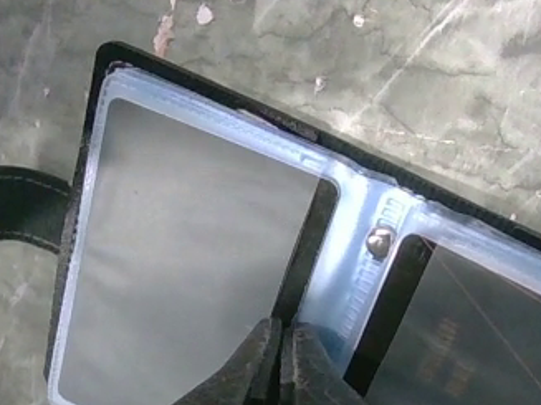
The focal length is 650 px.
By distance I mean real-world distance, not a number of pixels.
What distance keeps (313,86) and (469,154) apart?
0.035m

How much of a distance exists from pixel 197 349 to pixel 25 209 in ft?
0.212

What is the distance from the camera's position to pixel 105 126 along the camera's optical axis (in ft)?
0.499

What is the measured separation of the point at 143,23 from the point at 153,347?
0.253ft

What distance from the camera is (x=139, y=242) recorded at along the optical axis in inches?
6.15

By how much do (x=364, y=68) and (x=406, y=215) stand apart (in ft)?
0.100

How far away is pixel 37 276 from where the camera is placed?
0.192 m

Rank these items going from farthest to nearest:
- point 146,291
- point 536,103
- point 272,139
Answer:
point 146,291, point 272,139, point 536,103

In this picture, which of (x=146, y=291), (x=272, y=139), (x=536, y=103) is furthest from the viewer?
(x=146, y=291)

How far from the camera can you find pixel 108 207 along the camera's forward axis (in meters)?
0.157

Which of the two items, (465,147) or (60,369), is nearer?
(465,147)

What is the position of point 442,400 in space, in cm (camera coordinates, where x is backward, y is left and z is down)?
(-12.8, -3.5, 4.1)

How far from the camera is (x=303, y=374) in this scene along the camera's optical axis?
0.105 meters

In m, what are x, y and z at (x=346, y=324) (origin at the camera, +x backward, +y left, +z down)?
(-0.137, -0.016, 0.026)

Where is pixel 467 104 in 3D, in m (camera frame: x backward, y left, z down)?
(-0.123, -0.037, -0.018)

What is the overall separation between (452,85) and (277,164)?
39mm

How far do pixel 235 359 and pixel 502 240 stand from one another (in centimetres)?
5.4

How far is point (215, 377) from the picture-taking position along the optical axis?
0.106 metres

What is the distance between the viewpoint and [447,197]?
125 millimetres

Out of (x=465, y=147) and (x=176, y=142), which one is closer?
(x=465, y=147)

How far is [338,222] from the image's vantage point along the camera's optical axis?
5.30 inches

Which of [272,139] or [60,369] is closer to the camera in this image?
[272,139]

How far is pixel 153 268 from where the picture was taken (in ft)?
0.512
